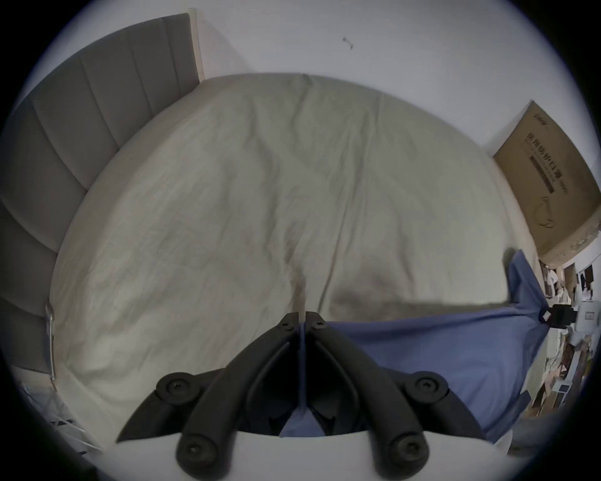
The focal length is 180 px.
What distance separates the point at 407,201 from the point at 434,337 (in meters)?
0.18

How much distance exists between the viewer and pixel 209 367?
121 millimetres

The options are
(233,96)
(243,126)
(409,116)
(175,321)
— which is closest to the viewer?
(175,321)

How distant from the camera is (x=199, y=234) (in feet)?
0.57

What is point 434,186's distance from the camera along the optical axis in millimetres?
250

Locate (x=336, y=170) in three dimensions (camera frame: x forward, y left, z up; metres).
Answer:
(0.230, -0.049, 0.098)

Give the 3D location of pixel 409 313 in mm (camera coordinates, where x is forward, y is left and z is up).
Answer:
(157, -115, -77)

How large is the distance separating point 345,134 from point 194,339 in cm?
36.5

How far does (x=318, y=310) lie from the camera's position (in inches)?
6.06

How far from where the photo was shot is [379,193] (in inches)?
8.71

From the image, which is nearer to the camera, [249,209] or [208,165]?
[249,209]

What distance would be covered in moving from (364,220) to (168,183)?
0.894 feet

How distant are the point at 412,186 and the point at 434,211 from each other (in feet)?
0.18

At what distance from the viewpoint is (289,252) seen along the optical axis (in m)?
0.17

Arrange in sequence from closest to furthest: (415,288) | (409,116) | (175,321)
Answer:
(175,321) → (415,288) → (409,116)

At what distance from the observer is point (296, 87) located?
0.38 meters

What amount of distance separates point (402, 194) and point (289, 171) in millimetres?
164

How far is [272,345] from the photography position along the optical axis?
7.2 centimetres

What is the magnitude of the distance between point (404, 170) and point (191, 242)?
1.072 feet

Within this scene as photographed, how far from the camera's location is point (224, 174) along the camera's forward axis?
212 mm

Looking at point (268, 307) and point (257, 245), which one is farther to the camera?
point (257, 245)

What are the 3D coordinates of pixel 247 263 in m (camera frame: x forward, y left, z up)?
(0.167, 0.052, -0.021)

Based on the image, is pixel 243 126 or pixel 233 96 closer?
pixel 243 126
